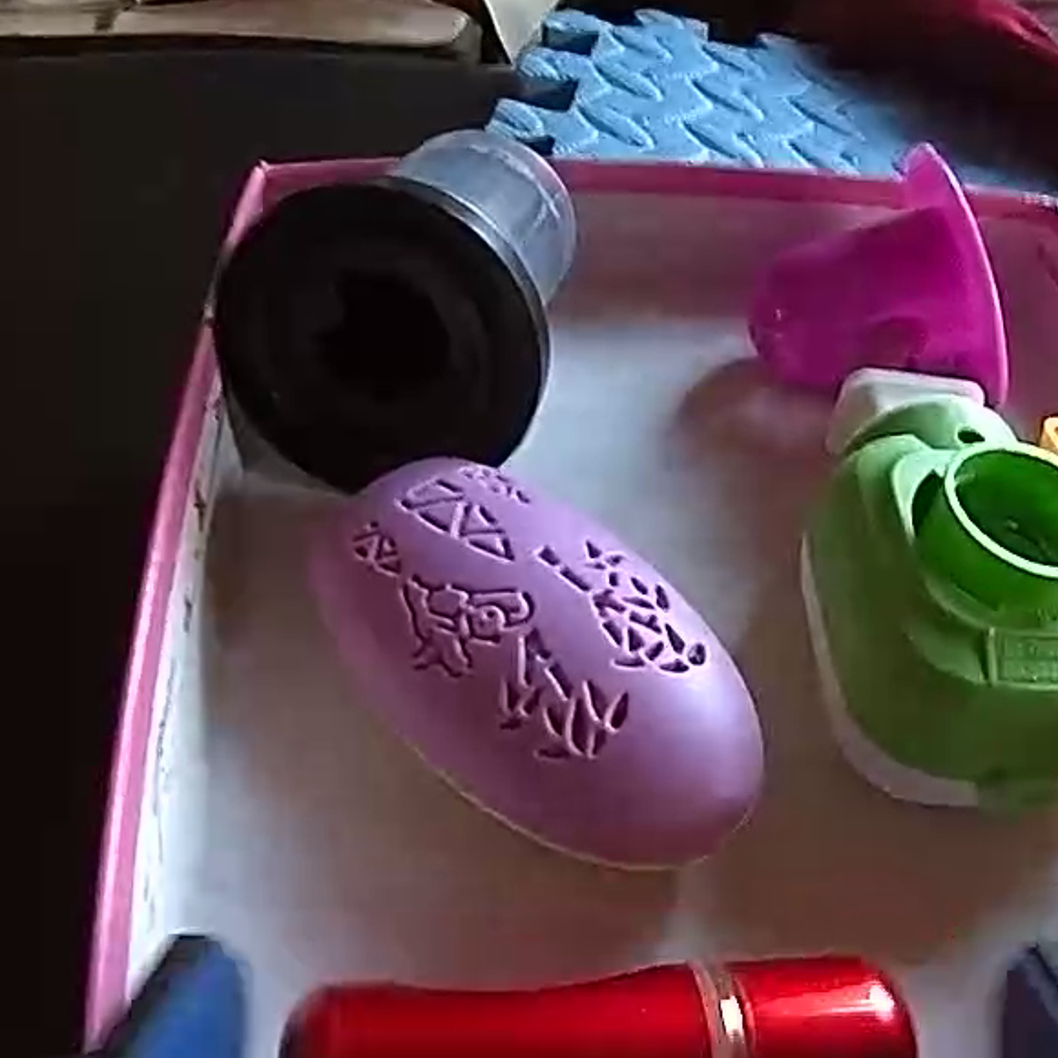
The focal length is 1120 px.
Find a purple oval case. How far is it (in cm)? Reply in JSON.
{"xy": [539, 684], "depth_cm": 14.1}
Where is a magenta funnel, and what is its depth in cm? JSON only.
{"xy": [885, 298], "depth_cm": 20.3}
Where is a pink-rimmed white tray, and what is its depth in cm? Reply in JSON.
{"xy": [165, 626], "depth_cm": 14.3}
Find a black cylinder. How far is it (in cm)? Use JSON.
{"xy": [383, 334], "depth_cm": 17.4}
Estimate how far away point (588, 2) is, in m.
0.586
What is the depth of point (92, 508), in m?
0.211
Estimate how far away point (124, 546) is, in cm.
20.5
